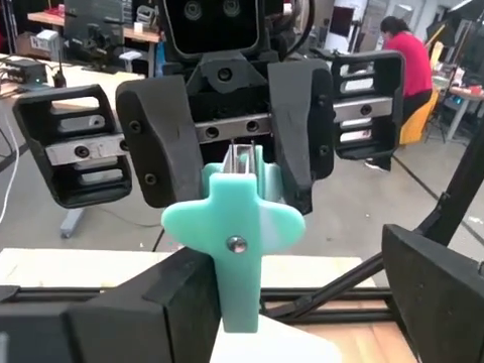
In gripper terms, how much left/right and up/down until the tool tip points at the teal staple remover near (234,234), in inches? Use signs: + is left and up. (+0.8, +0.7)
